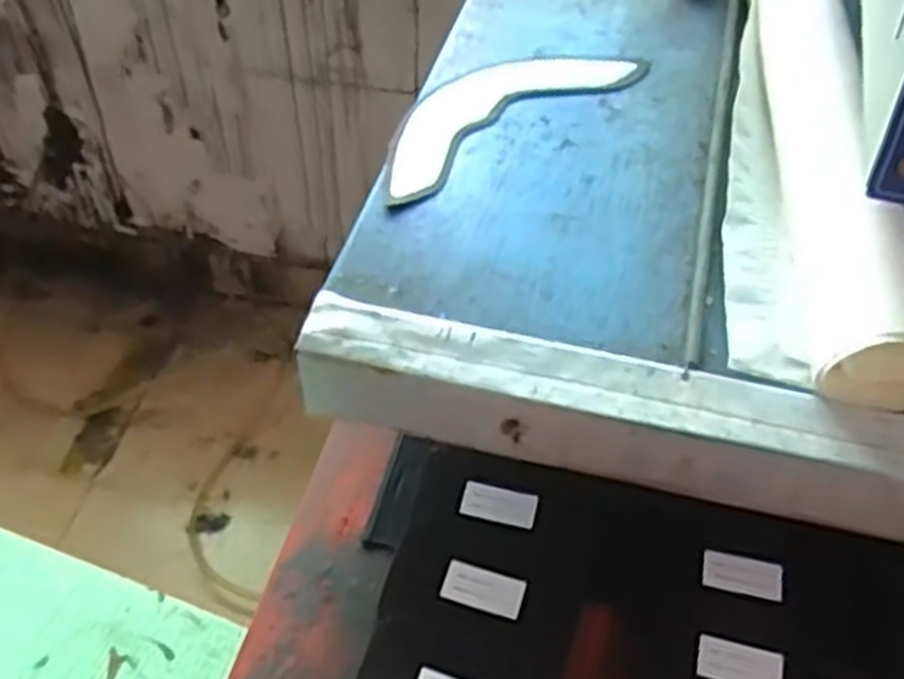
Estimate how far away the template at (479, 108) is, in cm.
56.3
